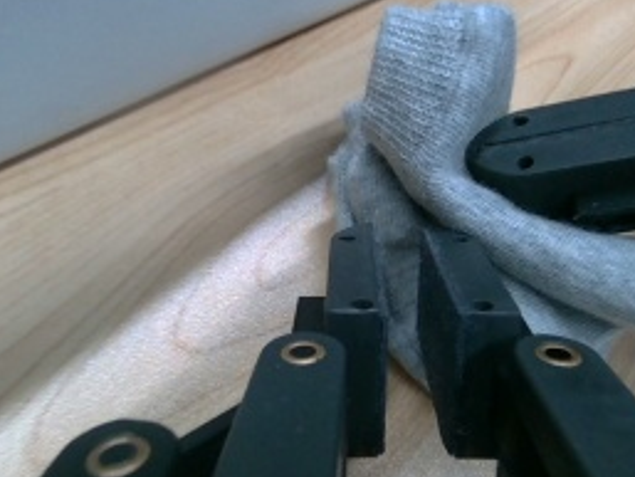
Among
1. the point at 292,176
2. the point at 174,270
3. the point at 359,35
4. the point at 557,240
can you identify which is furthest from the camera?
the point at 359,35

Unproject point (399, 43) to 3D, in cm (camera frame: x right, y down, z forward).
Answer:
(1.3, -3.1, 8.4)

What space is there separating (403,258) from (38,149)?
0.084 metres

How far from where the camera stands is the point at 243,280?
11.6 centimetres

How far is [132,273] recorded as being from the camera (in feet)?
0.365

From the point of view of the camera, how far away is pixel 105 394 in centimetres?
9.8

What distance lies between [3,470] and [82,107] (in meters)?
0.072

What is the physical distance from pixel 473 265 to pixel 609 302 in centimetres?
2.4

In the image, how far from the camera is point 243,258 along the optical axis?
0.390 ft

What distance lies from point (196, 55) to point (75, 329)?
7.1cm

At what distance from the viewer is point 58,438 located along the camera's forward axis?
0.304 ft

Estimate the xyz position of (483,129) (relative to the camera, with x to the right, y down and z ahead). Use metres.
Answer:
(0.029, -0.019, 0.093)

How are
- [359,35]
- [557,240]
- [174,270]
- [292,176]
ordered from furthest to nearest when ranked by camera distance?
[359,35], [292,176], [174,270], [557,240]

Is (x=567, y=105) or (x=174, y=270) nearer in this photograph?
(x=567, y=105)

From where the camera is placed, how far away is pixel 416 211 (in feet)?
0.325

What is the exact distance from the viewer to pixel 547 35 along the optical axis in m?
0.201

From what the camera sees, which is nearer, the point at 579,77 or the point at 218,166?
the point at 218,166

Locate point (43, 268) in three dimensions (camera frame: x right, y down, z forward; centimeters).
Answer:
(-5.3, 0.6, 10.7)

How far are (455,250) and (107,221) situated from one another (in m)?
0.074

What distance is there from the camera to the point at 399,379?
104 millimetres

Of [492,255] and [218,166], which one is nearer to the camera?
[492,255]

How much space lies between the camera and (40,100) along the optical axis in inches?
4.24

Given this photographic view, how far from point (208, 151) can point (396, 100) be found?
0.196ft
